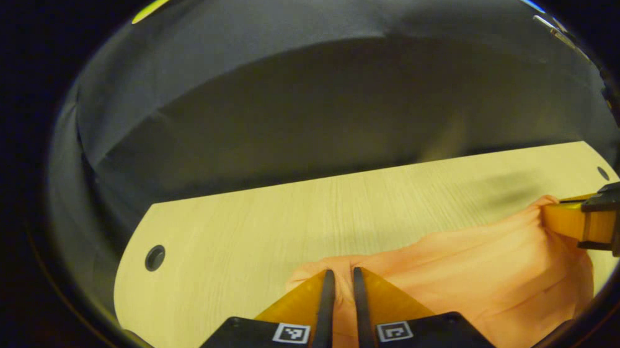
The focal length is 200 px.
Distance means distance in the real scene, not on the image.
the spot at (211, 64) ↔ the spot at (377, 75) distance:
22.8 centimetres.
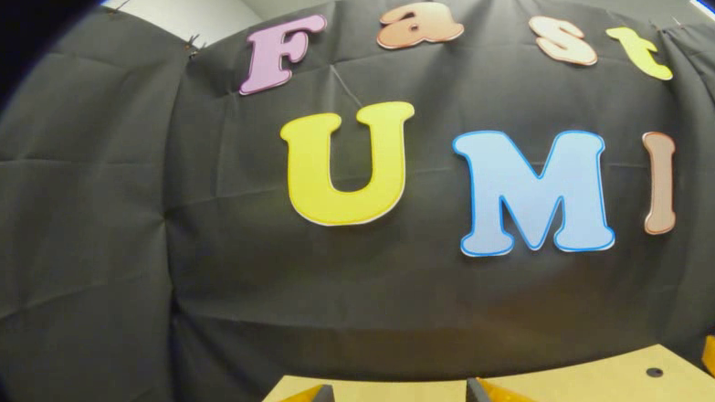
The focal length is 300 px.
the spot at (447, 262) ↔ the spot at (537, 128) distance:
51.1 centimetres.
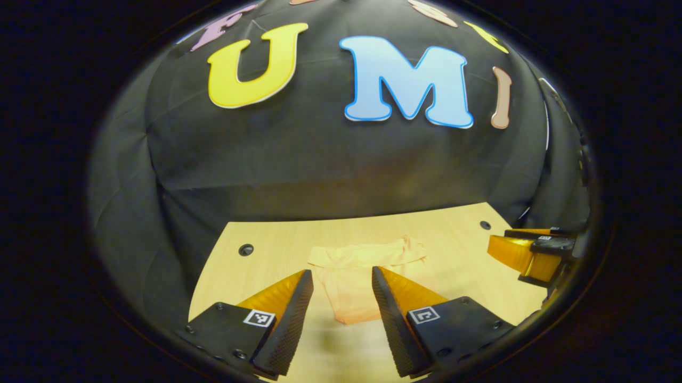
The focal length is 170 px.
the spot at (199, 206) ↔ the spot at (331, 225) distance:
61.6 centimetres.
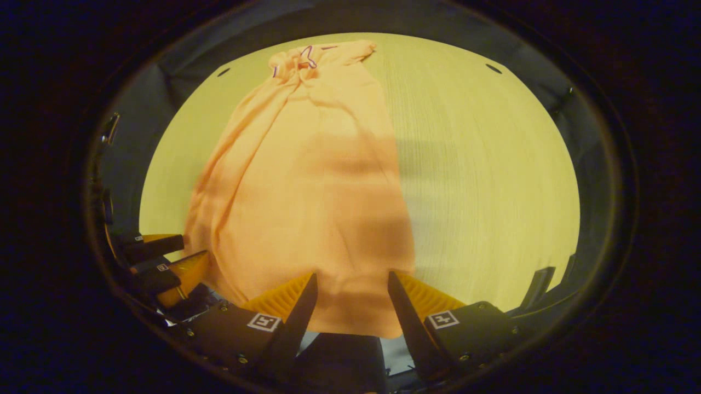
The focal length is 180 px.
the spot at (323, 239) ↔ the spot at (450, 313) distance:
12.6 centimetres.
